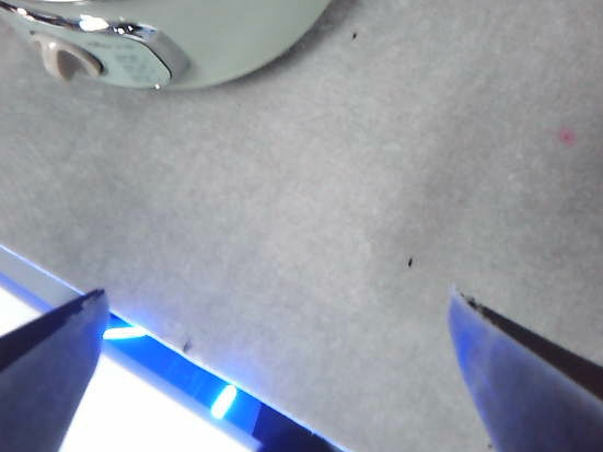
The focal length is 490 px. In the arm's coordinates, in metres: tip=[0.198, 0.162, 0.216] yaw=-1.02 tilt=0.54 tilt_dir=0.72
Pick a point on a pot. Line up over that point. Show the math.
Pot: at (247, 23)
Spot straight below the gripper: (317, 295)
Gap right in the image ≈ -0.035 m
Gap up in the image ≈ 0.151 m
Image right, in the arm's axes = (cos(yaw), sin(yaw)) = (cos(-1.02), sin(-1.02)) = (0.523, -0.852)
Image up, in the arm's axes = (-sin(yaw), cos(yaw)) = (0.852, 0.523)
Move = gap right × image right + gap up × image up = -0.035 × (0.523, -0.852) + 0.151 × (0.852, 0.523) = (0.110, 0.109) m
Target = tip + move = (0.198, 0.162) + (0.110, 0.109) = (0.308, 0.271) m
Length of the move = √(0.110² + 0.109²) = 0.155 m
Lined up to begin with (within 0.02 m)? 0.155 ≥ 0.02, so no
